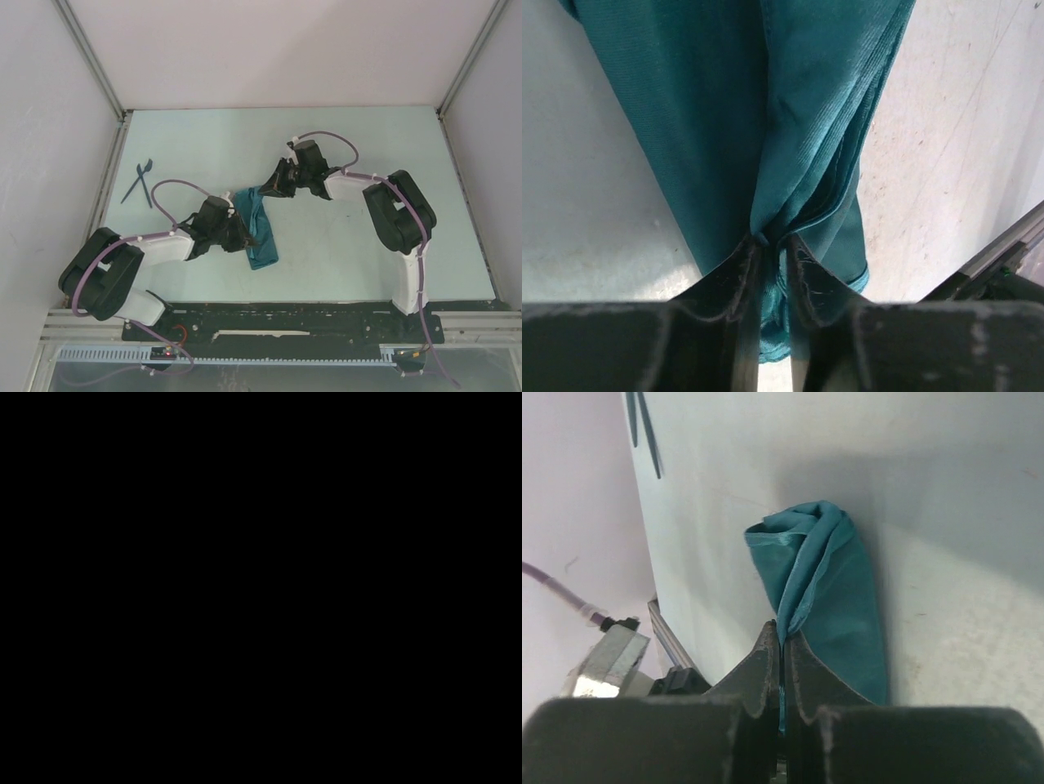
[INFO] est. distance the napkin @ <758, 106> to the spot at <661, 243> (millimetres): 64
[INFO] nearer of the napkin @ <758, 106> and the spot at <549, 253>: spot at <549, 253>
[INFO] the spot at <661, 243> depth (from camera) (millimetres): 130
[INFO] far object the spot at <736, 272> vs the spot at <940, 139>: spot at <940, 139>
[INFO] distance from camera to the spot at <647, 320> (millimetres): 33
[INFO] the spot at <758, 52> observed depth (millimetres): 131
